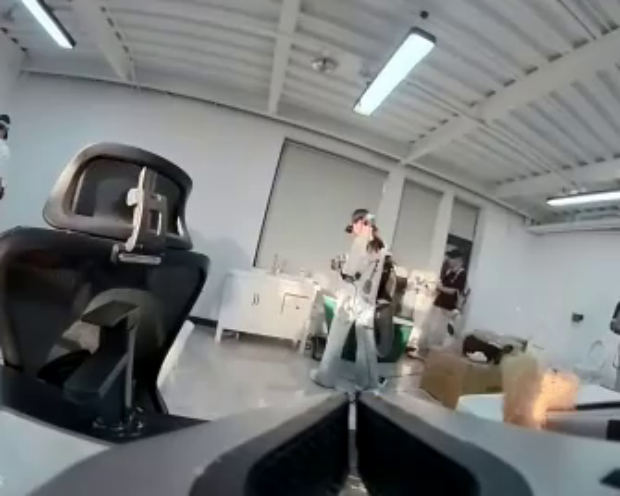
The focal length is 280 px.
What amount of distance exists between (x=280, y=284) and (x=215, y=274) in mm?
852

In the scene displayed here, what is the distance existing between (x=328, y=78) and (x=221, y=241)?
2.142m

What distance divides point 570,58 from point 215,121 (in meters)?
3.576

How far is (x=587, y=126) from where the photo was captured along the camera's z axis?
177.5cm

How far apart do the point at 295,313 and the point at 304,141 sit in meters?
2.168

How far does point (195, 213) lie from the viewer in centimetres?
318.0

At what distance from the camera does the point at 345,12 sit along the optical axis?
170.2cm

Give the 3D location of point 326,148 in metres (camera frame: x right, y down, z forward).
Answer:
(0.201, -1.321, 3.591)

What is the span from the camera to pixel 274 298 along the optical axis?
2.930 m

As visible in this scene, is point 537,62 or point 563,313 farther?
point 563,313

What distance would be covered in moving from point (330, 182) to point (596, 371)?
4.613 m

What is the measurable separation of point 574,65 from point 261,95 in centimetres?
316.9

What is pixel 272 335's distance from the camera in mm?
2942

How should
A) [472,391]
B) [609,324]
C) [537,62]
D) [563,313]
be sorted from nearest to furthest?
[537,62] → [472,391] → [609,324] → [563,313]

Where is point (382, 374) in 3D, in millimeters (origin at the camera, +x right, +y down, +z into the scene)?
(728, 1332, 2666)

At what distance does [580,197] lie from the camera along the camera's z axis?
2494mm

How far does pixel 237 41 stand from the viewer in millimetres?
2291

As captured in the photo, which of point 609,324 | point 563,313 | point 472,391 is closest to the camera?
point 472,391

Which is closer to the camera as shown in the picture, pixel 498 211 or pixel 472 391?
pixel 472 391

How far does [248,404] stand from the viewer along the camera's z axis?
178.6 centimetres

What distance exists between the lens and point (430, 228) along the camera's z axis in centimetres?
389.4

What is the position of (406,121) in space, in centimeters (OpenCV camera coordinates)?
(109.3, -150.7, 297.2)

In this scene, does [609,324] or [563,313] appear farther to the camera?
[563,313]
